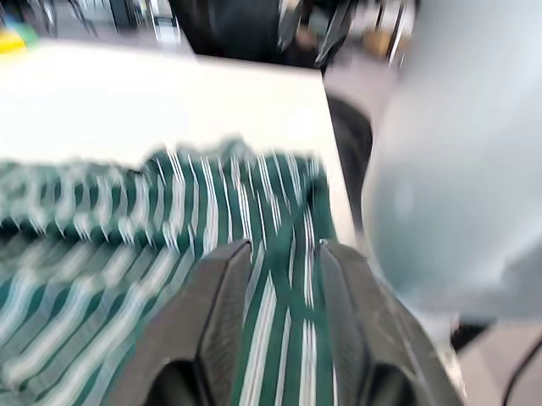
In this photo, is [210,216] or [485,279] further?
[210,216]

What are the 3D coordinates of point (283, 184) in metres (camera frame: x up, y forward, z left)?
(0.040, 0.281, -0.006)

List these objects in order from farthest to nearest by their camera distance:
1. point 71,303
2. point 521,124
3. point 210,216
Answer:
point 210,216 → point 71,303 → point 521,124

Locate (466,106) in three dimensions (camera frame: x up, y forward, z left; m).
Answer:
(0.062, 0.139, -0.102)

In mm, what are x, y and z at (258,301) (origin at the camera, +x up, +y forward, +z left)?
(-64, 204, 15)

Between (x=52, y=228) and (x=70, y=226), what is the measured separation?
0.055 ft

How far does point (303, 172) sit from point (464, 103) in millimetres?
164

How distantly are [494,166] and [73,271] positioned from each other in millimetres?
296

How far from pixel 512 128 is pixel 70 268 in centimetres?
30.9

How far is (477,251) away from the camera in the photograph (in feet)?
0.452

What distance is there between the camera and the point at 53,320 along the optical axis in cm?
18.4

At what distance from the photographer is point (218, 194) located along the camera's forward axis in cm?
27.7

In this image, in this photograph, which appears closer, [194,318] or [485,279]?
[194,318]

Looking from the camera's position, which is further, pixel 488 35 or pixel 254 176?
pixel 254 176

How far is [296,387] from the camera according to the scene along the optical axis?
6.48 inches

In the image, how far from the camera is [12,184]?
0.268 metres

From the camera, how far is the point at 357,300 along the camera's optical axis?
6.3 centimetres

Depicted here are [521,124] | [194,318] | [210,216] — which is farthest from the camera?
[210,216]

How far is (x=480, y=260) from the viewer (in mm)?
136

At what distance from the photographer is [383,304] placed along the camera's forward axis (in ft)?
0.203

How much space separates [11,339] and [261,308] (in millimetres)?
173

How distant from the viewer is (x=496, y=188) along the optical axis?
0.421ft

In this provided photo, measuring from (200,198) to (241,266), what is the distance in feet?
0.683
